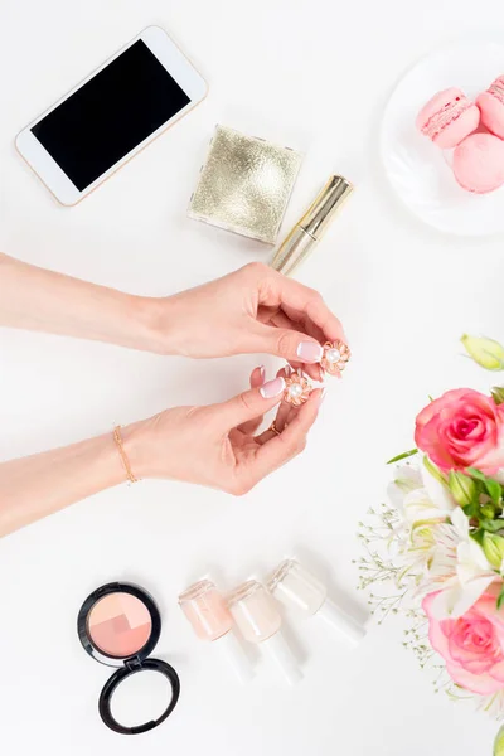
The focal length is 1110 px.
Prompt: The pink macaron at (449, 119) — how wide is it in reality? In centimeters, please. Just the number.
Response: 4.0

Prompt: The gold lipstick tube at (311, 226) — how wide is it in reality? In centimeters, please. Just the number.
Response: 1.9

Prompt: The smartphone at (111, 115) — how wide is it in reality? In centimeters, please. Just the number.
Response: 6.5

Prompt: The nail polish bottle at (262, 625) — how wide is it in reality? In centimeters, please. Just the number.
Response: 3.1

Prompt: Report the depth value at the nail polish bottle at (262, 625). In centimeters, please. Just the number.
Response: 79.4

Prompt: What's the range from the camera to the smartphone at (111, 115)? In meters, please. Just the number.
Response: 0.801

